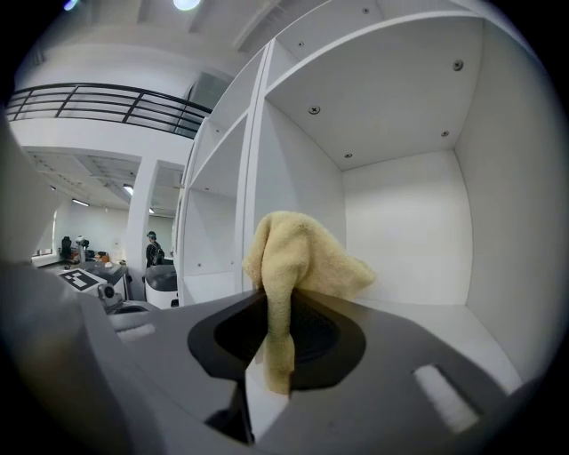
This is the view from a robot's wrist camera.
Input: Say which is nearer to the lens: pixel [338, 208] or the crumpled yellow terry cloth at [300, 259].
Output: It looks like the crumpled yellow terry cloth at [300, 259] is nearer.
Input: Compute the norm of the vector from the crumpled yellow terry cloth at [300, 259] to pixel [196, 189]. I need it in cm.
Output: It comes to 48.1 centimeters.
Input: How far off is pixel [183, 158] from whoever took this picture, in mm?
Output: 1516 millimeters.
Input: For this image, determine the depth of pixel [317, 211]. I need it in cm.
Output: It's about 18.9 centimeters away.
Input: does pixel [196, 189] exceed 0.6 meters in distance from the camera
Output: No
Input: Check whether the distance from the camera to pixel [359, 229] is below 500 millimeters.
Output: Yes
